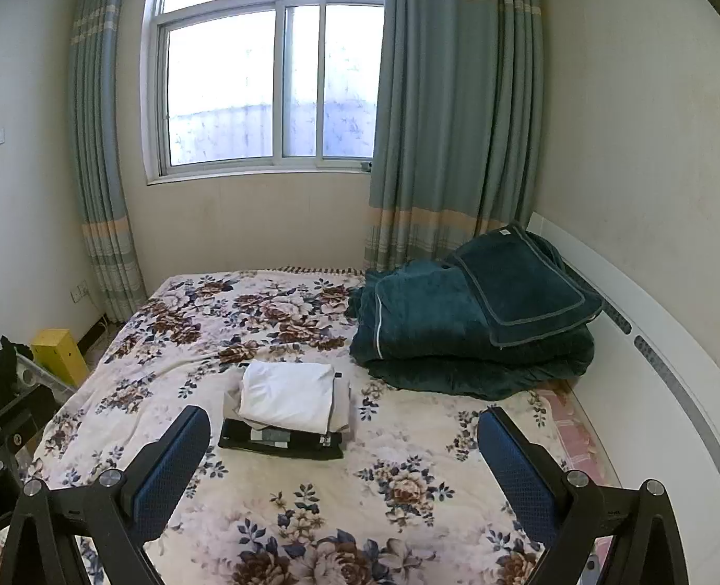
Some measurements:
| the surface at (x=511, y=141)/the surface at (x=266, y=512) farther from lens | The surface at (x=511, y=141) |
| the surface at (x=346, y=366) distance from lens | 1.060 m |
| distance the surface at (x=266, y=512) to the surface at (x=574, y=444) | 0.959 m |
